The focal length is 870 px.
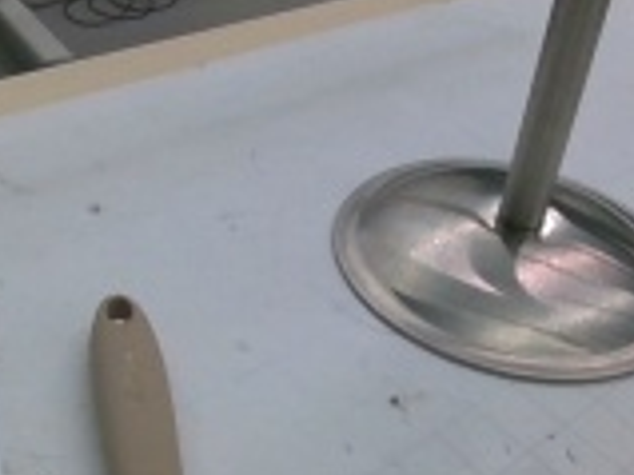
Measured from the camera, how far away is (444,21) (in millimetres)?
571

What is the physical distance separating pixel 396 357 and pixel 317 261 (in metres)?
0.060

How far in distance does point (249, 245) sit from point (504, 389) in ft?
0.384

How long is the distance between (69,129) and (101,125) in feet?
0.051

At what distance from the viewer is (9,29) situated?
186.2 cm

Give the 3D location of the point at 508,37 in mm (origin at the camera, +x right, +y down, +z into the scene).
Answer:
(122, -127, 561)

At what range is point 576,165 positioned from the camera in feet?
1.425

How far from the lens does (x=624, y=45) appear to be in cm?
56.8

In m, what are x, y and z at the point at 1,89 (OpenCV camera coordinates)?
(-0.160, -0.074, 0.439)

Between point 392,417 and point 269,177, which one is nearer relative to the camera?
point 392,417

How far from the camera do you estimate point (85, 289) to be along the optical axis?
0.320 metres

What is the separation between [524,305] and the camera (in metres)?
0.331

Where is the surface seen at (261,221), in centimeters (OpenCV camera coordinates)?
(-2.4, -0.6, 36.6)

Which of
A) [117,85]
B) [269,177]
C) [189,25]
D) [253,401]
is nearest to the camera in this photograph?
[253,401]

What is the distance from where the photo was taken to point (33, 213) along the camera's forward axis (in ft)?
1.166

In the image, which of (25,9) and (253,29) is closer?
(253,29)

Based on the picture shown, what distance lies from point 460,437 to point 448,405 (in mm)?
14

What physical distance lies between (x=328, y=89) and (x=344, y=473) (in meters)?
0.259

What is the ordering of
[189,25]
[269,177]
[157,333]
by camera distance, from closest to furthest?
[157,333]
[269,177]
[189,25]

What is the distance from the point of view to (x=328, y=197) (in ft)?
1.270

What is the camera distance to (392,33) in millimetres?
545

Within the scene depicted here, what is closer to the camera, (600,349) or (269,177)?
(600,349)

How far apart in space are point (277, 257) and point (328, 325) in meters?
0.043
